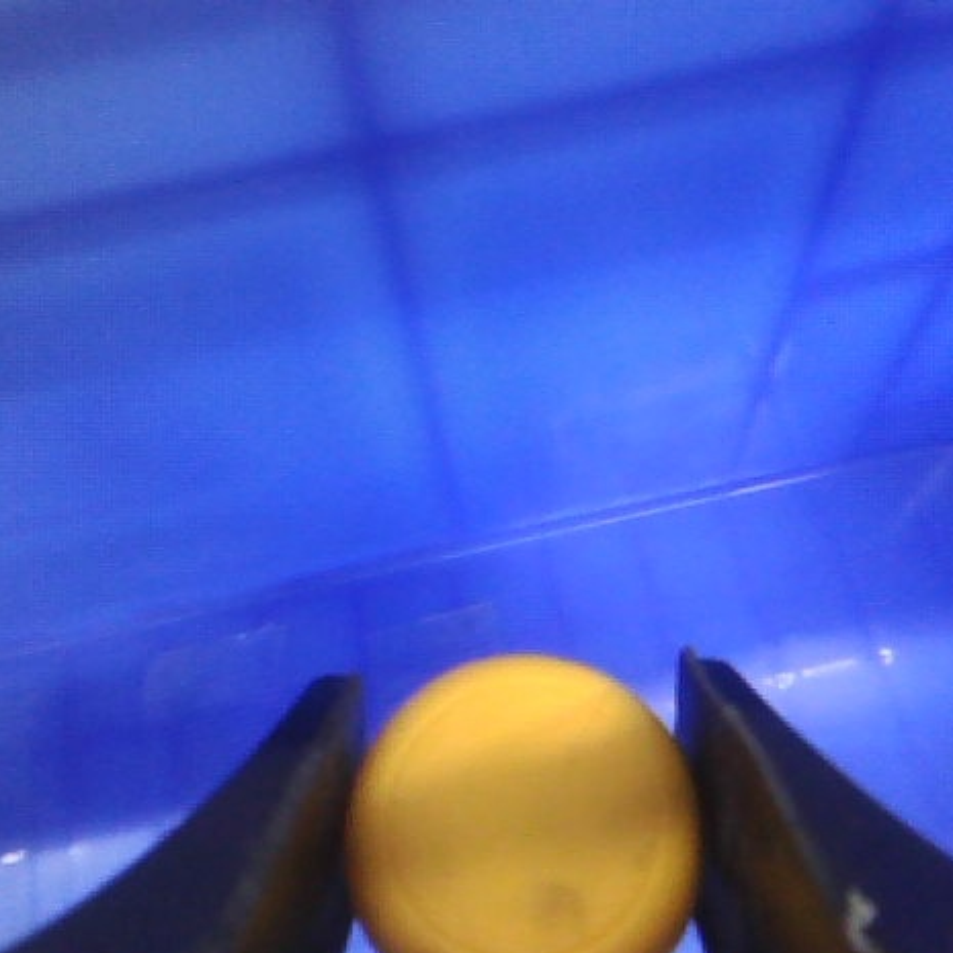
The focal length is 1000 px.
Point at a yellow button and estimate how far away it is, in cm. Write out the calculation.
Position in the image: (523, 829)
Edges: (351, 819), (695, 819)
Apparent span = 695 - 351 = 344 px
True span ~ 3.4 cm
Depth = focal length * true span / apparent span = 1000 * 3.4 / 344 = 9.9 cm
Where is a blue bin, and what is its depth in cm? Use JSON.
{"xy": [382, 339], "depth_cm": 15.6}
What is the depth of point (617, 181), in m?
0.138
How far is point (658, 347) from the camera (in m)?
0.174
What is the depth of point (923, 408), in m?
0.214
